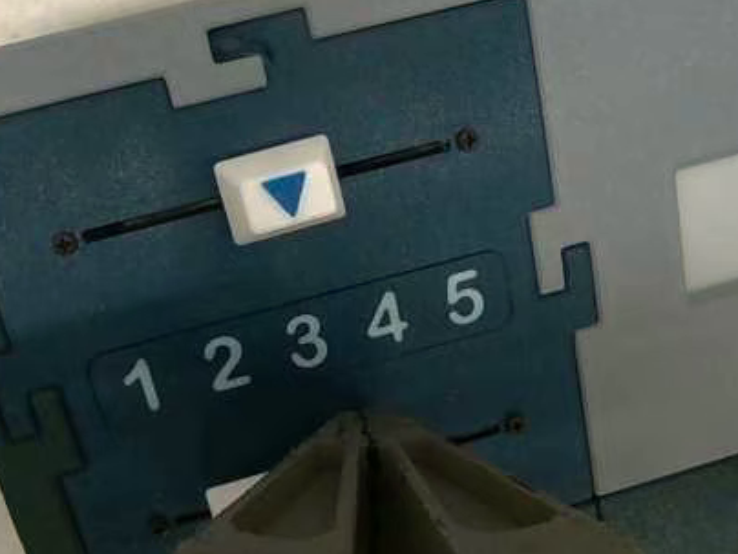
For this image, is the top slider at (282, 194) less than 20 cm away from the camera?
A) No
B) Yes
B) Yes
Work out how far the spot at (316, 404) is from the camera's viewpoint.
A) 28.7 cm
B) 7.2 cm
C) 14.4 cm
C) 14.4 cm
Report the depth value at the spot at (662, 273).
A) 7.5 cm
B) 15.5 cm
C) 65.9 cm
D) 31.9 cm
B) 15.5 cm
